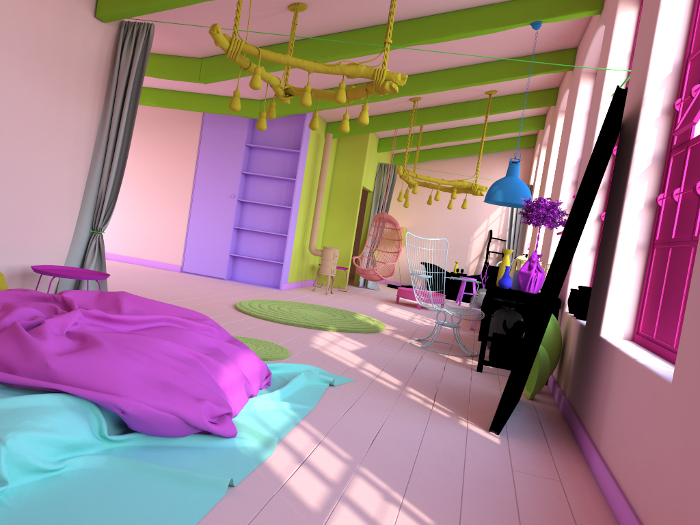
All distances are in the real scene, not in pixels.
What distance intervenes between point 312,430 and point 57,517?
1523 millimetres

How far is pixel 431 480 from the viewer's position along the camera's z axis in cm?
289

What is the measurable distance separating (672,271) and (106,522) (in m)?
3.04

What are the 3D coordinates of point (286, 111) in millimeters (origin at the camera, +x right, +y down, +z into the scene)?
(-974, -2415, 9242)

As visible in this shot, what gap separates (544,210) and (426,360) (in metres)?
1.81

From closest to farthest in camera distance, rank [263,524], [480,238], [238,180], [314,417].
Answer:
1. [263,524]
2. [314,417]
3. [238,180]
4. [480,238]

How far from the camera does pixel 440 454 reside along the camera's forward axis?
3.27 meters

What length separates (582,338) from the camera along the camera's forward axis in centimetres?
444

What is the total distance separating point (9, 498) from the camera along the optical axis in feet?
6.95

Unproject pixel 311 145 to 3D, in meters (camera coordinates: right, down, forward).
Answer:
(-0.67, -2.14, 10.51)

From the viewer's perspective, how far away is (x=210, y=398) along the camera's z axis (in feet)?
9.76

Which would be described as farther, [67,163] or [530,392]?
[67,163]

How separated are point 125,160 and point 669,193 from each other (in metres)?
4.61

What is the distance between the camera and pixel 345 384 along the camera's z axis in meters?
4.48

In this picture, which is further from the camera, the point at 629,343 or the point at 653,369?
the point at 629,343

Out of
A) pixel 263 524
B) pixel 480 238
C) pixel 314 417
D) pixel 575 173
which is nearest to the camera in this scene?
pixel 263 524

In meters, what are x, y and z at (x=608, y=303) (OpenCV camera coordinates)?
(1.65, 0.22, 3.89)

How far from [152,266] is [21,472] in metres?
8.74

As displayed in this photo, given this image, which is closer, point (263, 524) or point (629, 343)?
point (263, 524)

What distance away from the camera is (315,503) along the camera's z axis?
2.46 metres

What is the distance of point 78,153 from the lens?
18.0 ft

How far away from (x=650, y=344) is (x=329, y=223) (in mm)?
9108

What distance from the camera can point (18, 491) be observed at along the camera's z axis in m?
2.18
